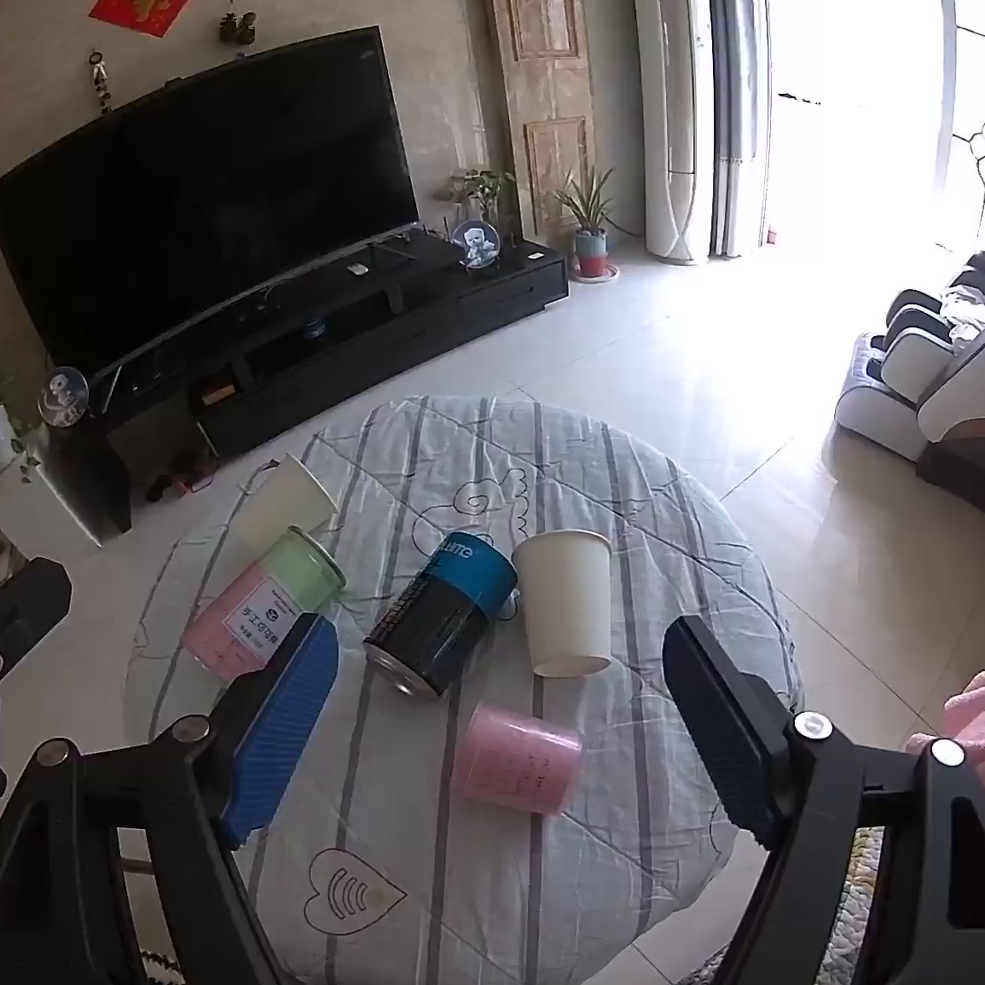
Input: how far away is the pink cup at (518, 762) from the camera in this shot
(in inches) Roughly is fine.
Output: ~11in
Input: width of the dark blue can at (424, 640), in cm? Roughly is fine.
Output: ~6cm
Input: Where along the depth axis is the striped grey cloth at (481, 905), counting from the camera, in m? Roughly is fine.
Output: ~0.25m
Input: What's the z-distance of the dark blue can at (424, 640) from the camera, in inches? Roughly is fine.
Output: ~13in
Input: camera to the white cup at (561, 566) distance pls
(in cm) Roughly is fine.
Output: ~35cm
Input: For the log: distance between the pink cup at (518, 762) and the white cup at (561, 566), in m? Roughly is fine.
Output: ~0.14m
